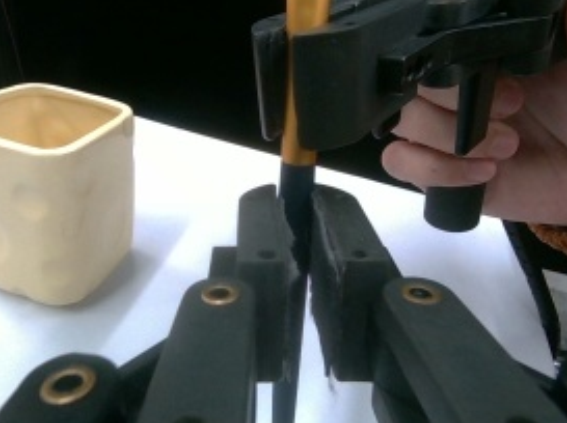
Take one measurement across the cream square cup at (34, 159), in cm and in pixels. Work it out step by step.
Physical size ≈ 13.4 cm
Edge pixels: (34, 83), (34, 299)
Size in pixels = 299 − 83 = 216 px
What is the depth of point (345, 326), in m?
0.067
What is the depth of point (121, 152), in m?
0.263
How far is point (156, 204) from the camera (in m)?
0.388
